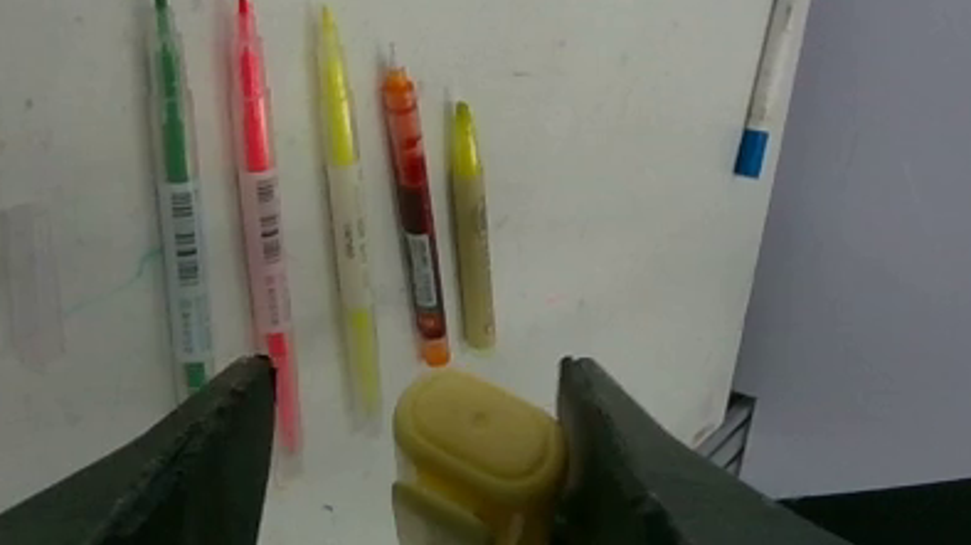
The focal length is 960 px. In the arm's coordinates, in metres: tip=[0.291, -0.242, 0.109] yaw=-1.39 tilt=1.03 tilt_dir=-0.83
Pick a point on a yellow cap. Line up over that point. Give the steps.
Yellow cap: pixel (479, 469)
Where the gripper would land: (428, 376)
Error right in the picture: about -0.013 m, after correcting for the viewing angle (in raw pixels, the point is right of the landing spot)
Error up in the picture: about -0.002 m
Picture right, in the arm's axes = (cos(yaw), sin(yaw)) = (cos(-1.39), sin(-1.39)) = (0.180, -0.984)
Picture up, in the arm's axes = (-sin(yaw), cos(yaw)) = (0.984, 0.180)
Move = error right * picture right + error up * picture up = -0.013 * (0.180, -0.984) + (-0.002) * (0.984, 0.180) = (-0.004, 0.012) m
Goal = tip + move = (0.291, -0.242) + (-0.004, 0.012) = (0.287, -0.230) m
Distance to move = sqrt((-0.004)^2 + 0.012^2) = 0.013 m
Lined up to begin with (within 0.02 m)? 0.013 < 0.02, so yes
